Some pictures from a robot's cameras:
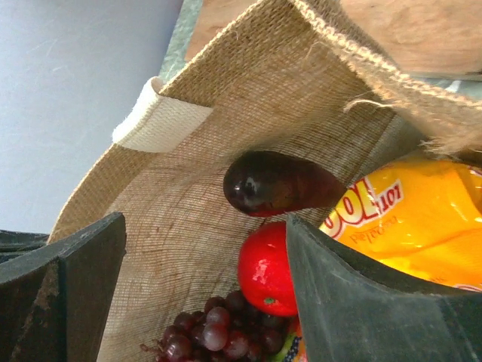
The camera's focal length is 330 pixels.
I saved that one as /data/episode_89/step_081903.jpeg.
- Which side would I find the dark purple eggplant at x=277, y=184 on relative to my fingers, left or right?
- Right
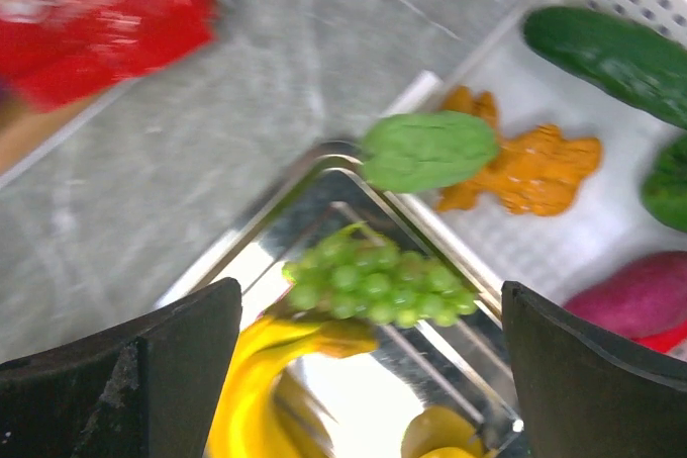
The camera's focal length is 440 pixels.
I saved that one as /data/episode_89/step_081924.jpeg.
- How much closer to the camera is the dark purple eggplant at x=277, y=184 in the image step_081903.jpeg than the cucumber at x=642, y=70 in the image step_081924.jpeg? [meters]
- 0.069 meters
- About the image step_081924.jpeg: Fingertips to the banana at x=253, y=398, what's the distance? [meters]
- 0.191 meters
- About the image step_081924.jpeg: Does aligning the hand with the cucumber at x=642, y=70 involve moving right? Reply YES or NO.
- YES
